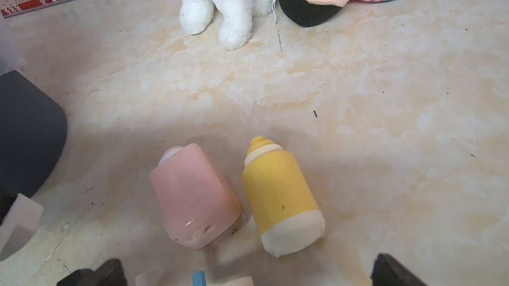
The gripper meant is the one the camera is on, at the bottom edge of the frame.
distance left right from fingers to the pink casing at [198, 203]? Left by 3.9 cm.
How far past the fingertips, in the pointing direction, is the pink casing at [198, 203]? 9.7 cm.
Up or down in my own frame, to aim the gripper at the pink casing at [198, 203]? Down.
